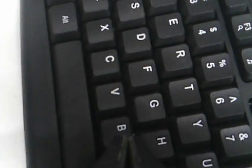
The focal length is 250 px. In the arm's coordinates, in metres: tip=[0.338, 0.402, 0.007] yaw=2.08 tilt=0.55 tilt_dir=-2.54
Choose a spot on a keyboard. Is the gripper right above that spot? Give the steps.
Keyboard: at (166, 60)
Spot straight below the gripper: (128, 166)
Error right in the picture ≈ 0.019 m
Error up in the picture ≈ 0.054 m
Picture right, in the arm's axes = (cos(yaw), sin(yaw)) = (cos(2.08), sin(2.08)) = (-0.487, 0.873)
Picture up, in the arm's axes = (-sin(yaw), cos(yaw)) = (-0.873, -0.487)
Move = error right × picture right + error up × picture up = 0.019 × (-0.487, 0.873) + 0.054 × (-0.873, -0.487) = (-0.056, -0.010) m
New position = tip + move = (0.338, 0.402) + (-0.056, -0.010) = (0.282, 0.392) m
Length of the move = √((-0.056)² + (-0.010)²) = 0.057 m
Lined up (within 0.02 m)? 0.057 ≥ 0.02, so no
